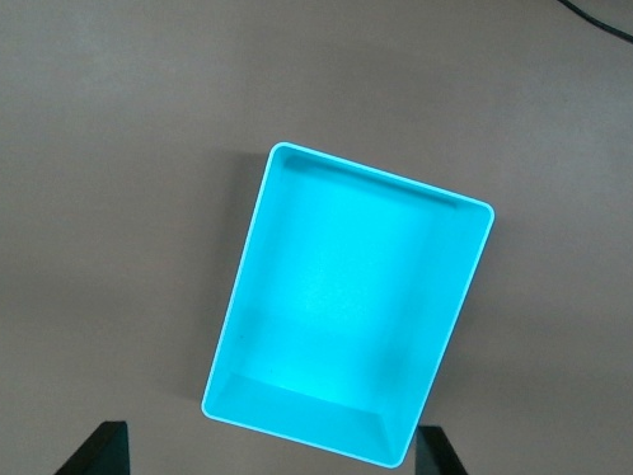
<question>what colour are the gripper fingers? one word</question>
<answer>Black</answer>
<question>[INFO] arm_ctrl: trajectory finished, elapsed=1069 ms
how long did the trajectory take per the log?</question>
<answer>1069 ms</answer>
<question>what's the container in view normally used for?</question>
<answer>It's normally used for holding or sorting small items.</answer>
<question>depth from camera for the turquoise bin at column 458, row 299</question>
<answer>52.2 cm</answer>
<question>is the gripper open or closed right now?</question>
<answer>The gripper is open, with its two fingers spread well apart.</answer>
